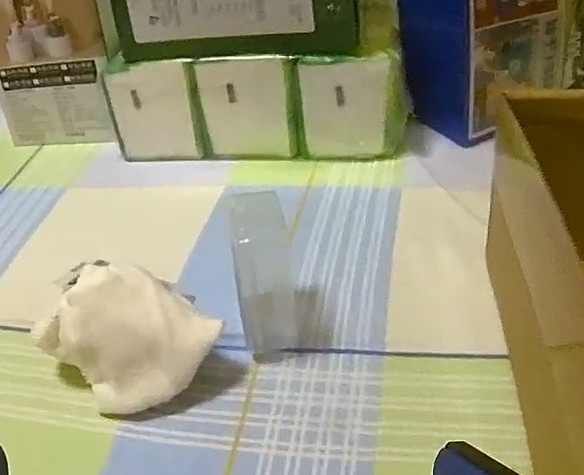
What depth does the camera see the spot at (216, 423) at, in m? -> About 0.358 m from the camera.
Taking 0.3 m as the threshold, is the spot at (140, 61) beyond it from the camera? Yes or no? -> yes
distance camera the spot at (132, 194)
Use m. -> The camera is 0.554 m from the spot at (132, 194).
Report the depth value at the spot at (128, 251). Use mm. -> Roughly 493 mm from the viewpoint.
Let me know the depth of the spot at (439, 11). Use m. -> I'd say 0.522 m.
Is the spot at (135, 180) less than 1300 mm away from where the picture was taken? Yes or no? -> yes
